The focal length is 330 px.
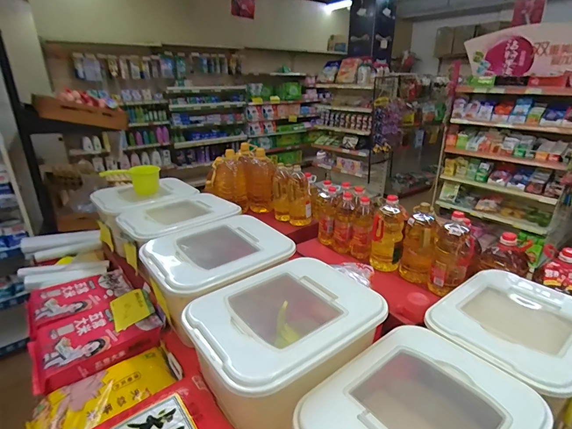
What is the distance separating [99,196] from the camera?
5.440 feet

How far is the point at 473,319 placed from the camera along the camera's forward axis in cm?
91.5

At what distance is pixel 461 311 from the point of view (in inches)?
37.24

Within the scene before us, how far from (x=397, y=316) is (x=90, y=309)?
107.7cm

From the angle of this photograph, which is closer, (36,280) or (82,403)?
(82,403)

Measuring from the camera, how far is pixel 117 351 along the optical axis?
1051 mm

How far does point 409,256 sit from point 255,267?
0.578 m

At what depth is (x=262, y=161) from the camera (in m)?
1.758

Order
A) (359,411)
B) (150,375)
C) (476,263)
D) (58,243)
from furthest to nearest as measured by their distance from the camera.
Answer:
(58,243) > (476,263) > (150,375) > (359,411)

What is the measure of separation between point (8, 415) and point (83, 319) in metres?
1.105

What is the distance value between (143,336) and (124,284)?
0.404 metres

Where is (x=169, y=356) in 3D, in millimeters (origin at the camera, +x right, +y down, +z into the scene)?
(-359, 441, 1036)

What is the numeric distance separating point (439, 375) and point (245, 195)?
128.2cm

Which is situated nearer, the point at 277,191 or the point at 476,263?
the point at 476,263

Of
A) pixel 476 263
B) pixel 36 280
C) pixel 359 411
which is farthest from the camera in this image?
pixel 36 280

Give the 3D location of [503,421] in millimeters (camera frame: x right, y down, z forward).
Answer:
(408, 388, 628)

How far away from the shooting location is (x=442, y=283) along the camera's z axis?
1.123 meters

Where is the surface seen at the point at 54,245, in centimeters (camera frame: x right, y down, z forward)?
(-132.2, 17.7, 191.2)

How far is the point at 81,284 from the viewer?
4.643 feet

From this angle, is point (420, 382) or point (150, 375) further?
point (150, 375)

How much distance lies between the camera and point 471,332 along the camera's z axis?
87.4 cm

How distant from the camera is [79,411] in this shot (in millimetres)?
882

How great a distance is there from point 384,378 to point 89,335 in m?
0.927
